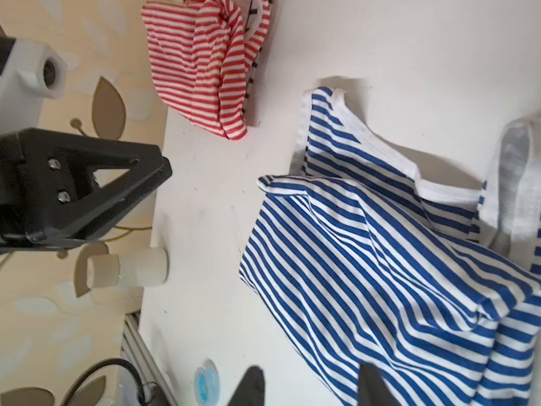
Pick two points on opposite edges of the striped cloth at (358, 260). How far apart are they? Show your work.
Real size ≈ 24.3 cm
Endpoints: (266, 194), (529, 385)
Size in the image = √((529 - 266)² + (385 - 194)²) = 325 px
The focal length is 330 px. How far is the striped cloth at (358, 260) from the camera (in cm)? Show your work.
Distance from the camera = focal length · real size / size in the image = 330 · 24.3 / 325 = 24.7 cm
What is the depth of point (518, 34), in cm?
19.6
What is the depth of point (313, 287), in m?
0.28
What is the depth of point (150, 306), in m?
0.63
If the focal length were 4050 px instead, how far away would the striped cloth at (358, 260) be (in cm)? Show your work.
Distance from the camera = focal length · real size / size in the image = 4050 · 24.3 / 325 = 302.8 cm
